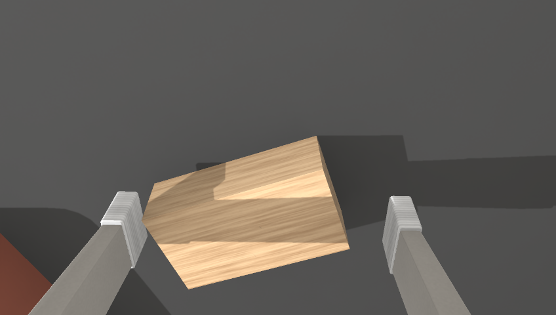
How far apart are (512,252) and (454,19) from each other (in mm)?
119

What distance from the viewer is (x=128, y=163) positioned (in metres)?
0.167

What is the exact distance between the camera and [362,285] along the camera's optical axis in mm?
209

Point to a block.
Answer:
(248, 214)

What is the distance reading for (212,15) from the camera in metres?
0.136

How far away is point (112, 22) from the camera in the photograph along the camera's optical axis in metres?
0.137

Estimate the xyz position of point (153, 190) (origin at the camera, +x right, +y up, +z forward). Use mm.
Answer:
(-49, -13, 168)

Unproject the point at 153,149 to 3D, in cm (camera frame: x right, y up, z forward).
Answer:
(-4.7, 0.3, 16.4)

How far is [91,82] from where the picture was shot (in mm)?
148

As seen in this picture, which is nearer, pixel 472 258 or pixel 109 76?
pixel 109 76

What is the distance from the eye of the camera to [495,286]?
0.212 metres

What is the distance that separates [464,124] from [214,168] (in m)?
0.096

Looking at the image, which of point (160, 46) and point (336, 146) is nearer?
point (160, 46)

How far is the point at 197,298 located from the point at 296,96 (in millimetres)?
117

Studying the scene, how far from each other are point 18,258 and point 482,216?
20.4 cm

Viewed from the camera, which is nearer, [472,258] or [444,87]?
[444,87]

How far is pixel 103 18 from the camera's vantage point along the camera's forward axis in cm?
13.6

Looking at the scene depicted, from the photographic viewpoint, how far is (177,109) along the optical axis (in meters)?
0.154
